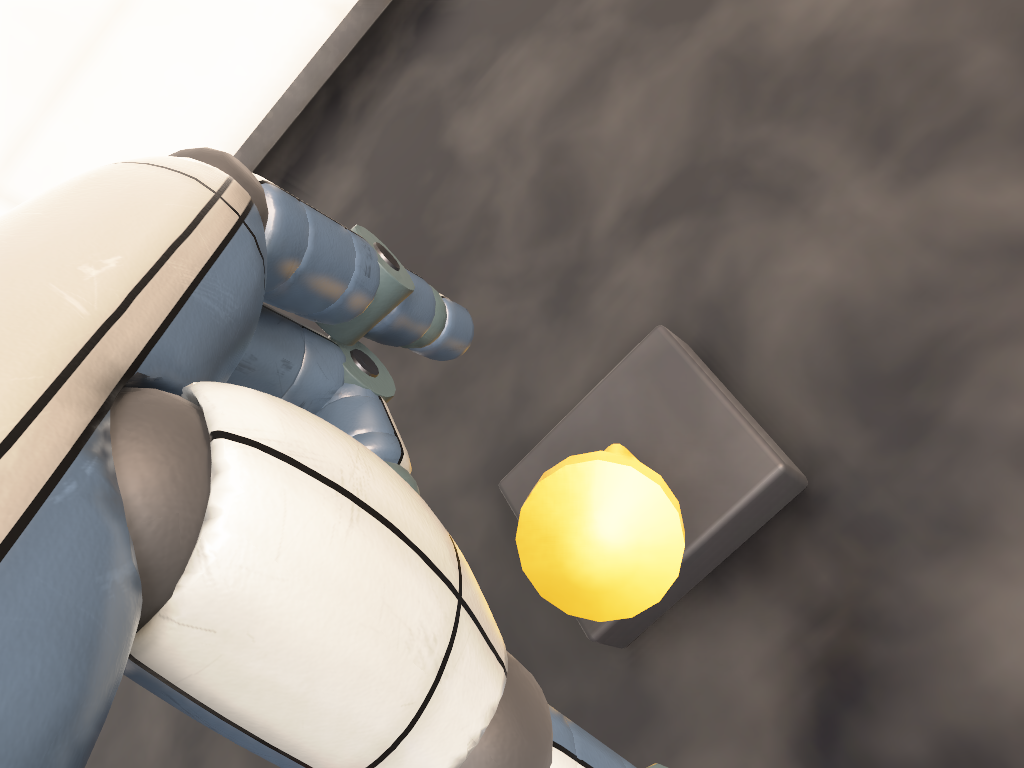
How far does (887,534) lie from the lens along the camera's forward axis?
22.9 centimetres

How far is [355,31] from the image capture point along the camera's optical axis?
1.714 feet

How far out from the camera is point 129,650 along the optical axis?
0.244 ft

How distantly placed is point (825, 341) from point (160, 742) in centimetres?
29.4

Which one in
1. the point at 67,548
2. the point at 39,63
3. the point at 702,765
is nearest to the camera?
the point at 67,548

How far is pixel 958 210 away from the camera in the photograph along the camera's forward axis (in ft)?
0.806

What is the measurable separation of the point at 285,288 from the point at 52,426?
2.92 inches

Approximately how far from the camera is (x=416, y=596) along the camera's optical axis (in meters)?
0.089

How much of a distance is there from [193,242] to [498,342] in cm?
23.2

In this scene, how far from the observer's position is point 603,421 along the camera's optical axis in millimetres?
270

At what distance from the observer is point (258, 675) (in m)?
0.082

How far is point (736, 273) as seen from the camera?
0.921ft

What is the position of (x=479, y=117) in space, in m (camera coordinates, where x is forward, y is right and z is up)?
(0.380, -0.013, 0.108)

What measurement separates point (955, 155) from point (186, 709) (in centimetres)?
24.0

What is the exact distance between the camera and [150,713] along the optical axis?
380 mm

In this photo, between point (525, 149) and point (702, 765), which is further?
point (525, 149)

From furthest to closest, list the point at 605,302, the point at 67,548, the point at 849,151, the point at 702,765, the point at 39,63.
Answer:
the point at 39,63
the point at 605,302
the point at 849,151
the point at 702,765
the point at 67,548

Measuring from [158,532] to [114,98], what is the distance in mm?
388

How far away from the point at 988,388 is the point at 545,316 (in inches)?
5.61

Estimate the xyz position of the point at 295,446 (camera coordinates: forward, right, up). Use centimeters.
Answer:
(8.5, -2.0, -0.6)

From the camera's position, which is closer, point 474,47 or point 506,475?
point 506,475

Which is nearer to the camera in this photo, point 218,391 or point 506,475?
point 218,391

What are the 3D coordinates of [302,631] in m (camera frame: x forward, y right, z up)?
(0.082, -0.018, -0.022)
